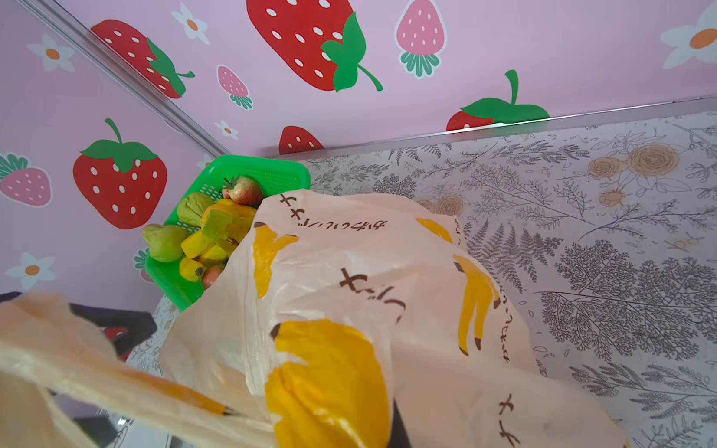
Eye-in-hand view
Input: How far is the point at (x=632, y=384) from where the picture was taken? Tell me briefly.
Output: 22.5 cm or so.
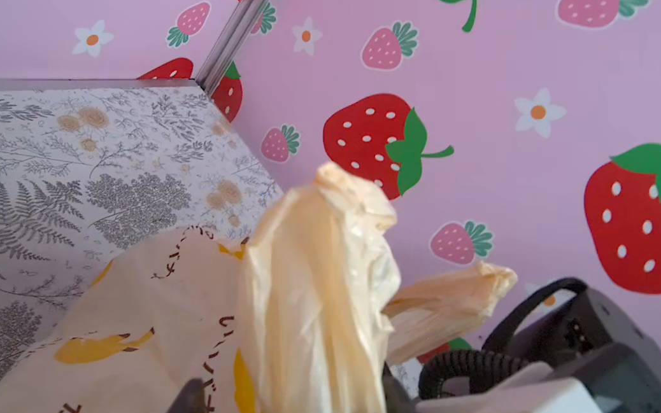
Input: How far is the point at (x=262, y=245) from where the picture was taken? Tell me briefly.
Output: 9.7 cm or so.
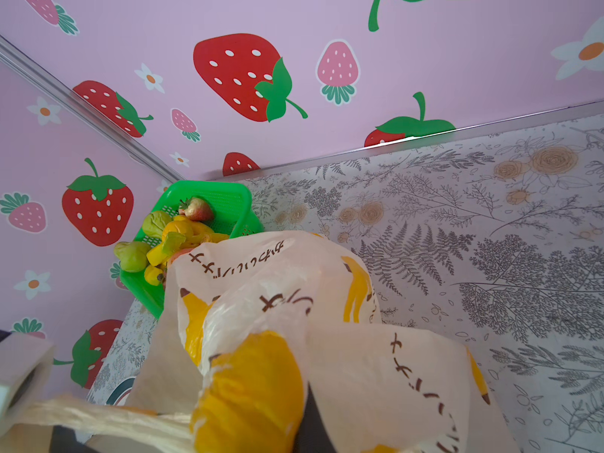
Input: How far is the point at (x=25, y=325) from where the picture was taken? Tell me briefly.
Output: 55.3 cm or so.
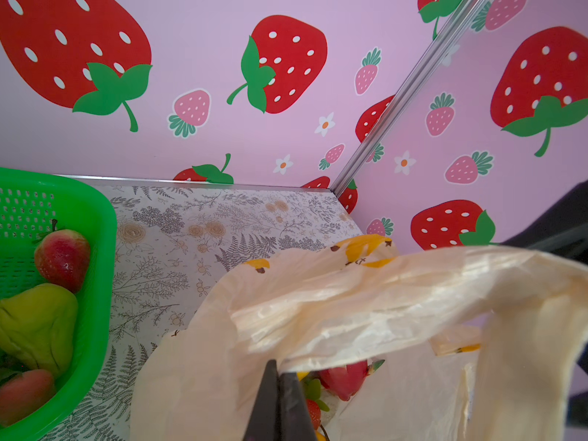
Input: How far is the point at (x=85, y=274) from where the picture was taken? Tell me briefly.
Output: 29.1 cm or so.
